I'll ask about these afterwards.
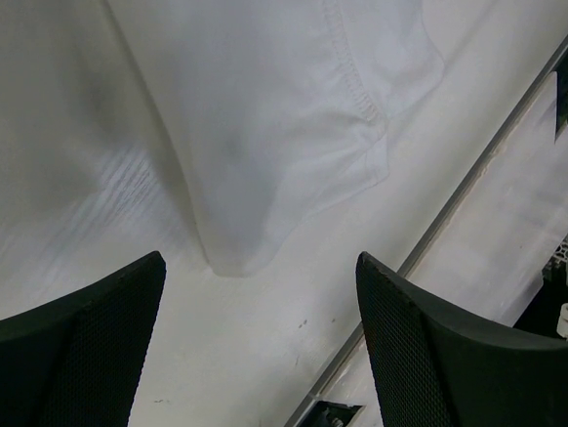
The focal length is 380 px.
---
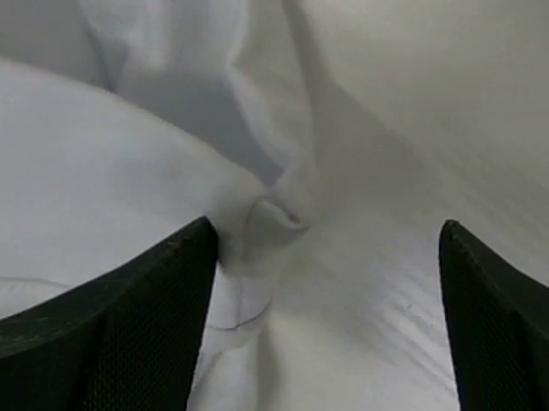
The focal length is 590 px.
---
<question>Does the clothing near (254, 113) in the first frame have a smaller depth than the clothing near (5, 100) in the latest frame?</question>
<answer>No</answer>
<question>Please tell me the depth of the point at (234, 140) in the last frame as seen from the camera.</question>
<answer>6.7 inches</answer>
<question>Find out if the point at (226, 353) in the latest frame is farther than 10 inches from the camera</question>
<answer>No</answer>
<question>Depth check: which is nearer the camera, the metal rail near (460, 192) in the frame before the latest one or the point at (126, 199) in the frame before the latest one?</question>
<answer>The point at (126, 199) in the frame before the latest one</answer>
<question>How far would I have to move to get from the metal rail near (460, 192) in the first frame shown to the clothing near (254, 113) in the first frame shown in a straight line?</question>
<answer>10.7 inches</answer>
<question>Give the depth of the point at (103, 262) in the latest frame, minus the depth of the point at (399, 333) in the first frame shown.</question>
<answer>3.4 inches</answer>
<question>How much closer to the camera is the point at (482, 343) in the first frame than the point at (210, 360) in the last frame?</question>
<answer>5.4 inches</answer>
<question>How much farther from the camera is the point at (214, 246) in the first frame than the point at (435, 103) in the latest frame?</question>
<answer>2.0 inches</answer>
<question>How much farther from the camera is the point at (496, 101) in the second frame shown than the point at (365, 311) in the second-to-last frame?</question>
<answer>1.1 inches</answer>
